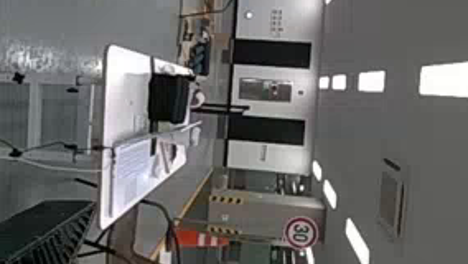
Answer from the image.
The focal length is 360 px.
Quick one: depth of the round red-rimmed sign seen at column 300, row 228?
479.4 cm
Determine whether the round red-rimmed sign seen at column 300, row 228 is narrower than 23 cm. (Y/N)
N
